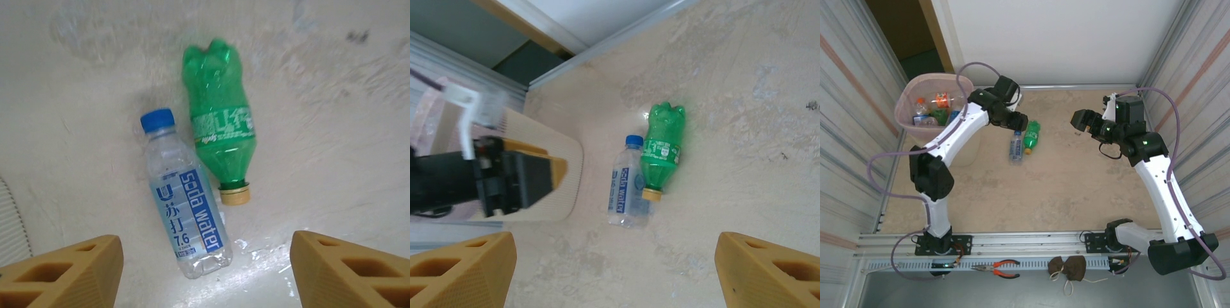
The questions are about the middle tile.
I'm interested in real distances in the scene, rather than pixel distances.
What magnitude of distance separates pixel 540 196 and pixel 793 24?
1.369 feet

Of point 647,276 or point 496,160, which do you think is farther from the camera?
point 647,276

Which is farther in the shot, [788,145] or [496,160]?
[788,145]

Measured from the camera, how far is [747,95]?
37.9 cm

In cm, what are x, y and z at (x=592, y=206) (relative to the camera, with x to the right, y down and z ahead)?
(-4.4, 11.4, 53.6)

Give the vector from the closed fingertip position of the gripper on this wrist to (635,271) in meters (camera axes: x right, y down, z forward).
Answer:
(0.037, 0.169, 0.334)

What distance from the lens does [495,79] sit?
0.854 metres

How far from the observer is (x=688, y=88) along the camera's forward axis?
453mm

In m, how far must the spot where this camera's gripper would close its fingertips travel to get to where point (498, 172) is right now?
0.202

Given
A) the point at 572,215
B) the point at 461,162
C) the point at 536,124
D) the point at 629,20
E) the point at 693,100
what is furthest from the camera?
the point at 629,20

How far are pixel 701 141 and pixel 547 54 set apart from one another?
76.5cm

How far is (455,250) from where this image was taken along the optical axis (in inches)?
2.97

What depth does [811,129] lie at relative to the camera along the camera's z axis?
31.5cm

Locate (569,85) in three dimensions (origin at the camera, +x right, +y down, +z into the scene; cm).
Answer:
(-12.7, -19.1, 72.4)

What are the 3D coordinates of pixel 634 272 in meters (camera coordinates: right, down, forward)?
(0.036, 0.205, 0.430)

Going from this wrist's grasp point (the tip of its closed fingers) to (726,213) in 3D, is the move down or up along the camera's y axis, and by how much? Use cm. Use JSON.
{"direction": "down", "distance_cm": 5.3}

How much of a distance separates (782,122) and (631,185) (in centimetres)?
23.4

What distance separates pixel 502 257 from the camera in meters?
0.086

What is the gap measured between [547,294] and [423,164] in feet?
1.455

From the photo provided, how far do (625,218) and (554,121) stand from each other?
0.420 metres

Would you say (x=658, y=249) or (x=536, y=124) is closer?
(x=658, y=249)

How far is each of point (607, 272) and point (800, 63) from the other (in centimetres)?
45.3

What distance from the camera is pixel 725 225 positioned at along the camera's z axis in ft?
1.163

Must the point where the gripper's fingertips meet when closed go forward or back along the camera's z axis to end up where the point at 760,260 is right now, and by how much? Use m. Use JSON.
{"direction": "back", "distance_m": 0.025}

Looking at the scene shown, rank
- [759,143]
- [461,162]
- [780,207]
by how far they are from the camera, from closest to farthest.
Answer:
[461,162]
[780,207]
[759,143]

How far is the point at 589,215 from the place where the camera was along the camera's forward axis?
53.6cm

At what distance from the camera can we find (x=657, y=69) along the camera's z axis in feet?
1.684
